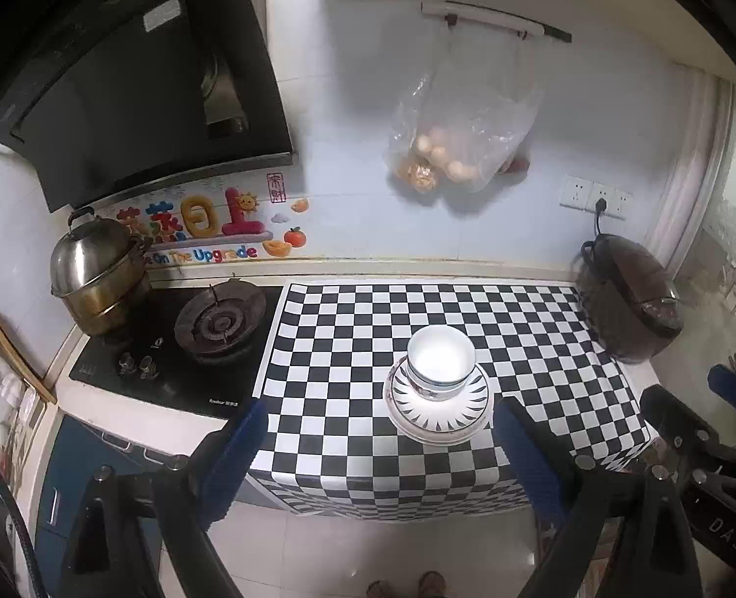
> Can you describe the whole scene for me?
This is a small kitchen seen from above, with a black-and-white checkered cloth on the counter and some white dishes stacked in the middle. A gas stove with a metal pot is on the left, and a dark brown appliance sits on the right near wall sockets. A clear plastic bag of eggs hangs on the wall, and dark robot arms reach in from the bottom.
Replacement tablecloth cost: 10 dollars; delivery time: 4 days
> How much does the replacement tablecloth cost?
10 dollars
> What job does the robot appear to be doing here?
It seems to be handling or stacking bowls and a plate on the counter.
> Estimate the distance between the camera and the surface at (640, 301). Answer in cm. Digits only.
46.0
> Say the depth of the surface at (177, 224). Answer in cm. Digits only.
75.1
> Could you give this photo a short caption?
A robot's grippers reach toward dishes on a checkered kitchen counter.
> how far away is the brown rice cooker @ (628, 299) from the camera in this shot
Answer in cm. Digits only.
48.8
